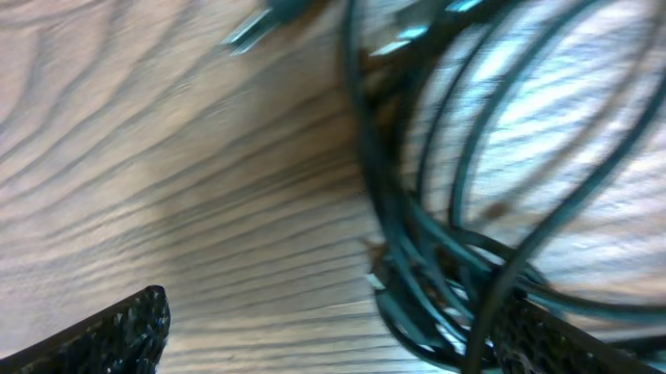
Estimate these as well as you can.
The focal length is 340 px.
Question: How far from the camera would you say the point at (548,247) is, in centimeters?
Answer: 10.9 centimeters

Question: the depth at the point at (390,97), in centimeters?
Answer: 10.2 centimeters

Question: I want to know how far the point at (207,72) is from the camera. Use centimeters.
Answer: 10.8 centimeters

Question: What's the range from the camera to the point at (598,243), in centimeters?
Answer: 10.6 centimeters

